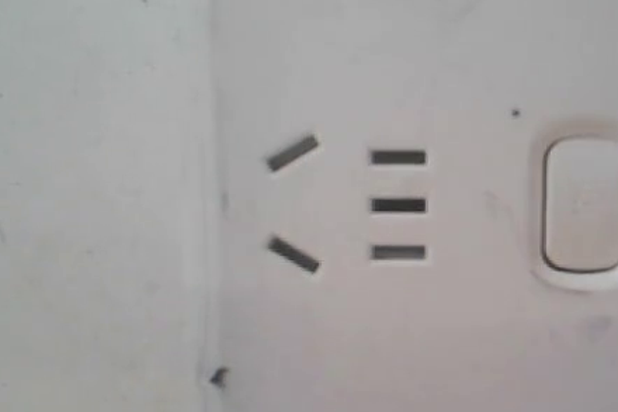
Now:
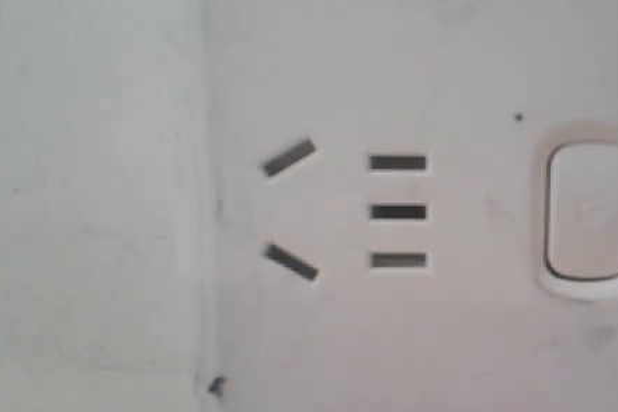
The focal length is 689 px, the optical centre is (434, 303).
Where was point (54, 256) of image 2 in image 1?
[127, 308]
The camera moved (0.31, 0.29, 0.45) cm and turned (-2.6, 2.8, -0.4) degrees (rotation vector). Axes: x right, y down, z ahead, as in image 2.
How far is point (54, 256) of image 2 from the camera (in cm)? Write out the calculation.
Same point in image 1: (127, 308)
Lens distortion: small
With the camera's turn undone = (127, 308) rotated by (2.6, -2.8, 0.4) degrees = (86, 274)
Disparity in x = 86 - 54 = 32 px
Pixels from centre = 86 - 434 = -348 px
Depth = (focal length * move right - pixels from centre * move ahead) / disparity = (689 * 0.31 - (-348) * 0.45) / 32 = (213.59 - (-156.6)) / 32 = 370.19 / 32 = 11.6 cm
